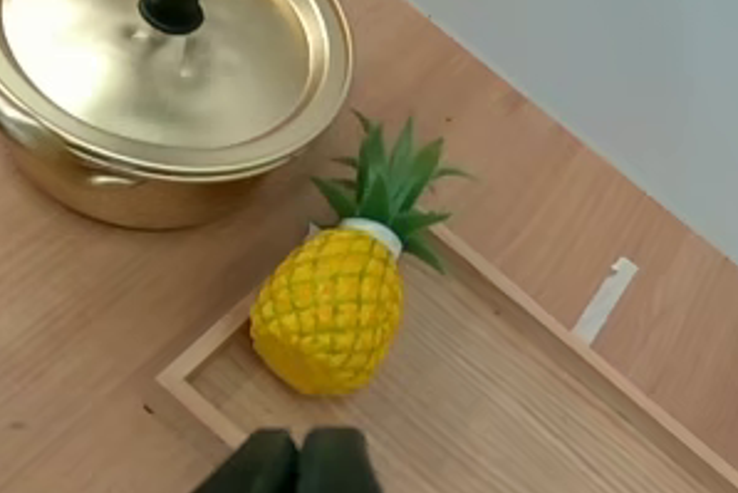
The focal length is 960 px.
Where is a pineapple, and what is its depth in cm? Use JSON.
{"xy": [323, 320], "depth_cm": 36.9}
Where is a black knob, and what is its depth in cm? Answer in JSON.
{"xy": [169, 3], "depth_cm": 39.9}
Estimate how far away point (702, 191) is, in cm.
56.2
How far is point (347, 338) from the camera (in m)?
0.372
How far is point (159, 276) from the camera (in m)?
0.427
